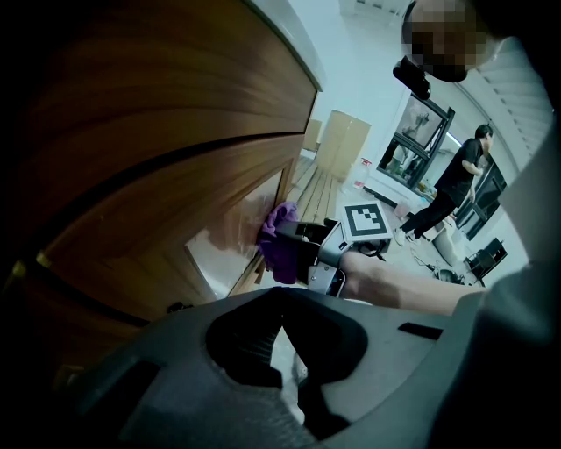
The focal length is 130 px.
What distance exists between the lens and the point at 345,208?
0.590ft

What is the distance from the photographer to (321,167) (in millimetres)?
2004

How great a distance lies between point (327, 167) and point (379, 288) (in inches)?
85.33

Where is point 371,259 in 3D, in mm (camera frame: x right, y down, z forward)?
(122, 51, 153)

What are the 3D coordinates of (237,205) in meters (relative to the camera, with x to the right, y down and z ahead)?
(-0.037, -0.014, 0.114)

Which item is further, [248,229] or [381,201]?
[381,201]

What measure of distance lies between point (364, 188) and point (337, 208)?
112.8 centimetres

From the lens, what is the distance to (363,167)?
1446 mm

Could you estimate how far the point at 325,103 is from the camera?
59.43 inches

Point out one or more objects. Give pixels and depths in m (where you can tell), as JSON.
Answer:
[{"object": "cloth", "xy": [280, 243], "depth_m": 0.231}, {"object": "door", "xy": [154, 210]}]

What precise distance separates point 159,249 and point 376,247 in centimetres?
23.6

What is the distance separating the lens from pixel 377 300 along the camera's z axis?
0.13 meters

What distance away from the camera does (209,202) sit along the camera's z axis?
0.07 m

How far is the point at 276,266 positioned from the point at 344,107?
2.32 metres

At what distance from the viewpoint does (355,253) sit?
161 millimetres

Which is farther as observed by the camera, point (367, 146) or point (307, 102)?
point (367, 146)

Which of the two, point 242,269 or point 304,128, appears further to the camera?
point 242,269

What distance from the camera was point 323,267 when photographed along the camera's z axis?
0.554ft
